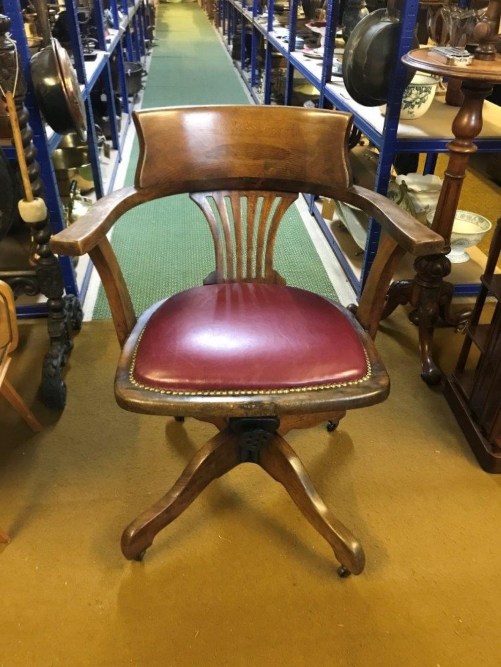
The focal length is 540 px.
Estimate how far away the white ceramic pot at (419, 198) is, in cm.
196.2
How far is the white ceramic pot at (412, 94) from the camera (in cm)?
175.7
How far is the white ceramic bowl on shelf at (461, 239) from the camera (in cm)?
196.5
